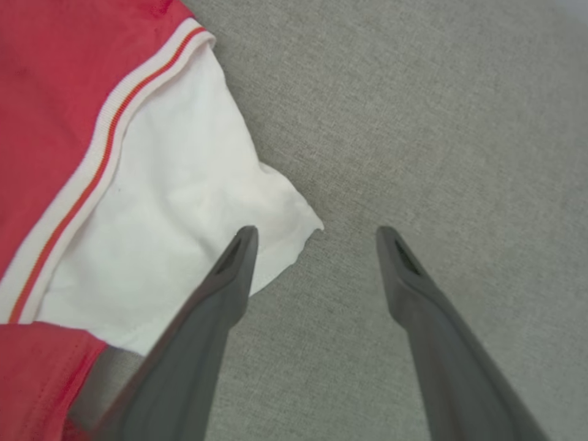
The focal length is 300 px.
> Quick one: pixel column 176, row 158 or pixel column 365, row 89, which is farther out from the camera?
Pixel column 365, row 89
> I want the one farther from the camera, pixel column 572, row 196 or pixel column 277, row 196.
Pixel column 572, row 196
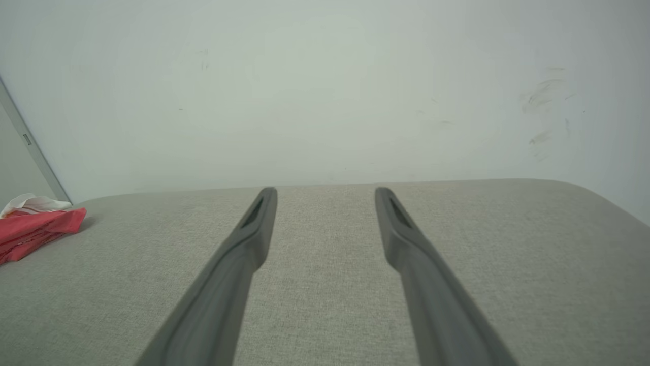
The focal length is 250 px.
> Quick one: pixel column 530, row 337 or pixel column 49, row 86, which is farther out from the camera?
Pixel column 49, row 86
> I want the one farther from the camera, pixel column 545, row 209 or pixel column 139, row 297.
Pixel column 545, row 209
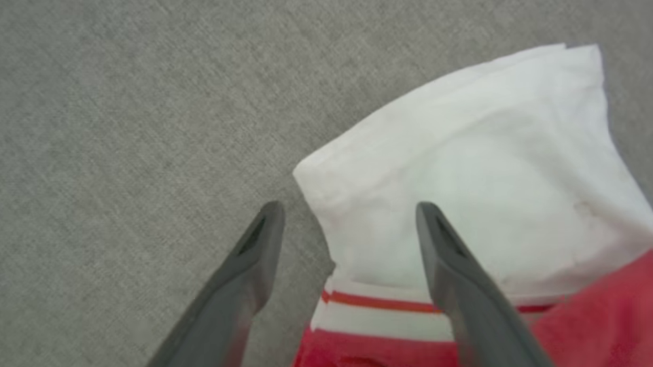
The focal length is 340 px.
> Quick one: pixel column 249, row 280 or pixel column 557, row 273, which is farther out from the camera?
Pixel column 557, row 273
> I want the one farther from the camera, pixel column 474, row 271 or pixel column 266, row 219.
Pixel column 266, row 219
